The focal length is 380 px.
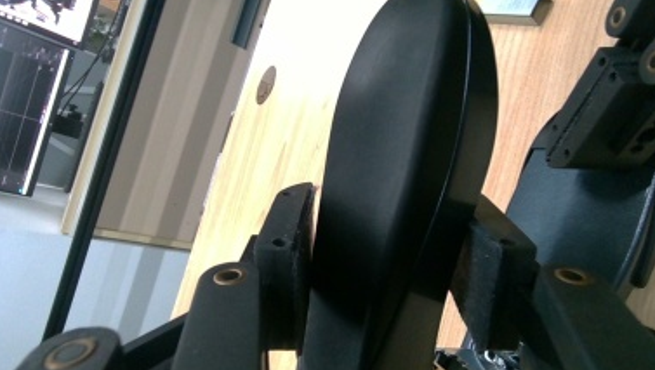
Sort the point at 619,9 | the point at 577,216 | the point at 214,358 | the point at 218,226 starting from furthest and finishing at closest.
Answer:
the point at 218,226 → the point at 577,216 → the point at 619,9 → the point at 214,358

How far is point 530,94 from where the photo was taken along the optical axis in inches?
6.95

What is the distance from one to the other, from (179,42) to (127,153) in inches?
16.93

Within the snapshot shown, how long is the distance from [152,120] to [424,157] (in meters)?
1.446

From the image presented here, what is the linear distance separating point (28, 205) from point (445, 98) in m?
1.766

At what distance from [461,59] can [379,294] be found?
42mm

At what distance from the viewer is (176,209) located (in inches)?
56.56

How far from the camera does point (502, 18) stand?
19.4cm

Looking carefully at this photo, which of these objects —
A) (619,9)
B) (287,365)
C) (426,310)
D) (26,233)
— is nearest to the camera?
(426,310)

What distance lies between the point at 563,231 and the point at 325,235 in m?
0.106

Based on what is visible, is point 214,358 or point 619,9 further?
point 619,9

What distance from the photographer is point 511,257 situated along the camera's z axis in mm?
66

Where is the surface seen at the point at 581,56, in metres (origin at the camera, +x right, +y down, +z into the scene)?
(0.111, -0.056, 0.161)

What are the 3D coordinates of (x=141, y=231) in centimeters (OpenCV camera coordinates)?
(-67.0, 17.0, 137.2)

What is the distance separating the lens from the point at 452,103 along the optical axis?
6.1 cm

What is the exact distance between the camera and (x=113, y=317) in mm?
1334

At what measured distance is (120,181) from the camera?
1313 millimetres

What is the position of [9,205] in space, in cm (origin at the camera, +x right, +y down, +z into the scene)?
(-112.1, 7.5, 135.2)

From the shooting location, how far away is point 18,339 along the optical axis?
1.188m

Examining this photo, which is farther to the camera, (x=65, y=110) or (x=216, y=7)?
(x=65, y=110)

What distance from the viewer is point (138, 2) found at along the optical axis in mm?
1107

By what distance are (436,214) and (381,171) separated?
0.040ft
